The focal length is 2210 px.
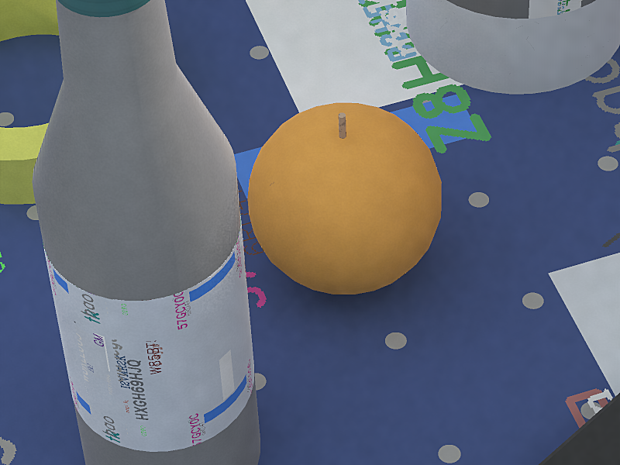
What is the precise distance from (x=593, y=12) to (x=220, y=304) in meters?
0.24

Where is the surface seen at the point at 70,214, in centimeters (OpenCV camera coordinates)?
(-6.8, -0.5, 63.1)

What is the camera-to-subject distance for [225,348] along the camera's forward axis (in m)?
0.68

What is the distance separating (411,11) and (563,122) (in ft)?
0.25

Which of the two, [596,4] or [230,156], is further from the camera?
[596,4]

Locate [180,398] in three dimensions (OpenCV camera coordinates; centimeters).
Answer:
(-4.0, 5.2, 68.5)

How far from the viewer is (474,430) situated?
0.75 m

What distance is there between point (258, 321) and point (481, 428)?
92 millimetres

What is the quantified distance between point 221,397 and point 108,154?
11.3 centimetres

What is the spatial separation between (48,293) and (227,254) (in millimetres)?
162

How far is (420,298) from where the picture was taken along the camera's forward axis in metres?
0.79

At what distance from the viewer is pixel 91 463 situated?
0.73 m

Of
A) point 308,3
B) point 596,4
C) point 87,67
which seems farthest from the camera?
point 308,3

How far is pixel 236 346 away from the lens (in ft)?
2.26

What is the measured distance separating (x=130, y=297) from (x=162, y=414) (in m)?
0.06

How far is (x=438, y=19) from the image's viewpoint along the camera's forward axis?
2.788ft

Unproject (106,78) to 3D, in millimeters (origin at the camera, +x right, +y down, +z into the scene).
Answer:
(-55, -42, 600)

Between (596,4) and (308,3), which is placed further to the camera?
(308,3)

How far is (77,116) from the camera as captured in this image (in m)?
0.61

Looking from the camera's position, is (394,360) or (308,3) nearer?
(394,360)

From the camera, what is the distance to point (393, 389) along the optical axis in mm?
767

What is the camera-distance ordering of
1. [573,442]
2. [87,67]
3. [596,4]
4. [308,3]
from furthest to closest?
[308,3], [596,4], [573,442], [87,67]

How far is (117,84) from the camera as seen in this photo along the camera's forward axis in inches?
23.68
